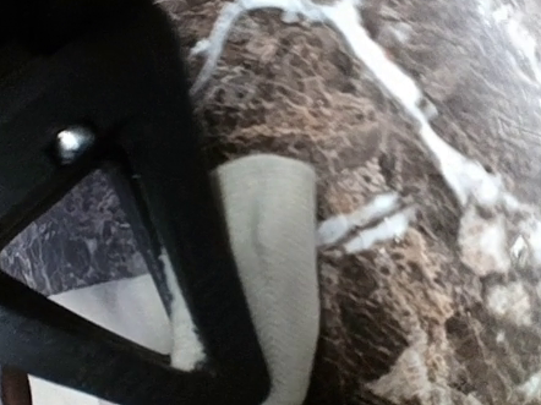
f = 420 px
I need to know: is the cream sock near (x=266, y=239) nearer the camera than the spot at (x=136, y=12) is?
Answer:
no
What's the camera depth reading for the spot at (x=181, y=389)?
Answer:
That's 70 millimeters.
Between the spot at (x=457, y=85) and the spot at (x=1, y=319), which is nearer the lens?
Answer:
It's the spot at (x=1, y=319).
